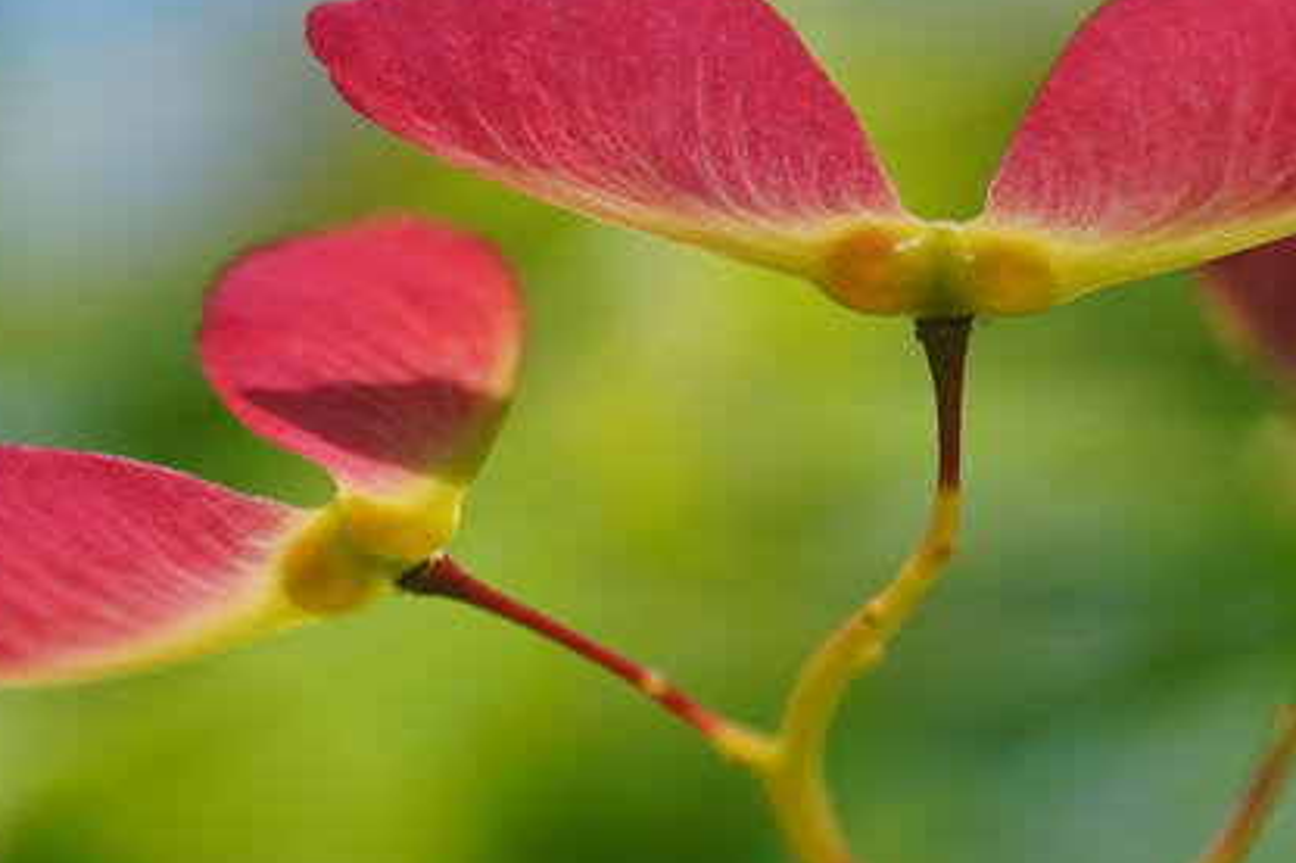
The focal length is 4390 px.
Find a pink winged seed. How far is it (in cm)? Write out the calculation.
Pixel: (609, 91)
Opposite edges: (316, 10), (892, 182)
Size in pixels = √((892 - 316)² + (182 - 10)²) = 601 px
Physical size ≈ 1.4 cm
Distance from the camera = focal length · physical size / size in pixels = 4390 · 1.4 / 601 = 10.2 cm
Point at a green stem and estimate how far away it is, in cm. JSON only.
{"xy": [1207, 861], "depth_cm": 11.8}
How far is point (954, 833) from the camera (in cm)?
19.6
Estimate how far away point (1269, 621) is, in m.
0.20
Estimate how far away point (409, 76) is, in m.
0.10
